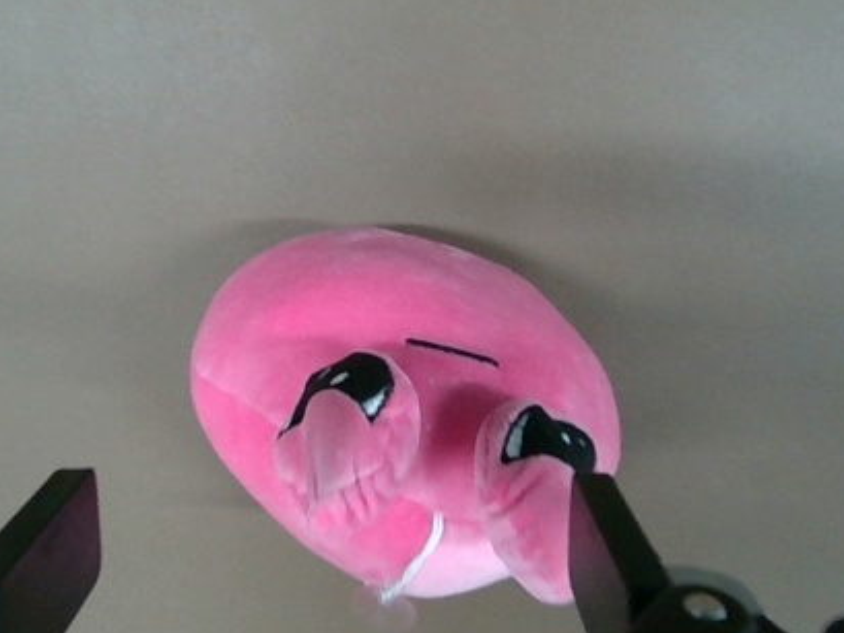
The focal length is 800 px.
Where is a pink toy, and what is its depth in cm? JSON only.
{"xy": [399, 394], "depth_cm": 25.3}
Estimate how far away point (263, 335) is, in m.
0.309
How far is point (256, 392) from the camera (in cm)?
30.5
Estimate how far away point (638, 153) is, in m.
0.406
